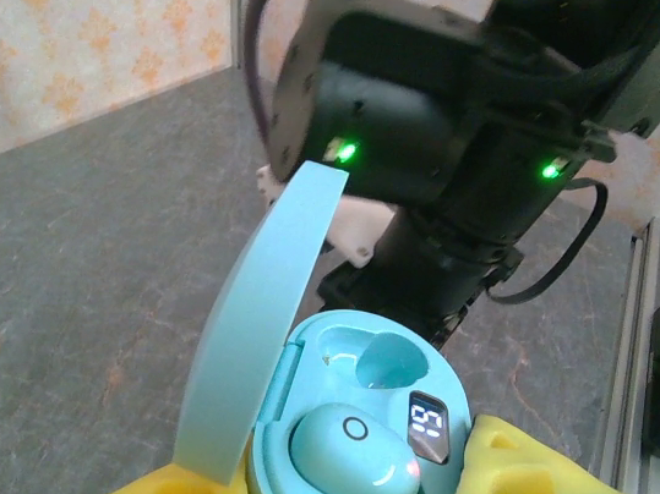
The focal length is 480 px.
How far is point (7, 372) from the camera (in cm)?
36.7
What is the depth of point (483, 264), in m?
0.218
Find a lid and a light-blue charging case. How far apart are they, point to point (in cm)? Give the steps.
Lid: at (251, 317), depth ≈ 6.2 cm
Light-blue charging case: at (254, 382), depth ≈ 6.2 cm
Gap in the image plane ≈ 0.8 cm
Depth gap = 6.2 − 6.2 = 0.0 cm
Straight-line distance = √(gap in the image plane² + depth gap²) = √(0.8² + 0.0²) = 0.8 cm
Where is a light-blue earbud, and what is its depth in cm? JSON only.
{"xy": [355, 459], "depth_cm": 7.1}
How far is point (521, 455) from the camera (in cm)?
7.5
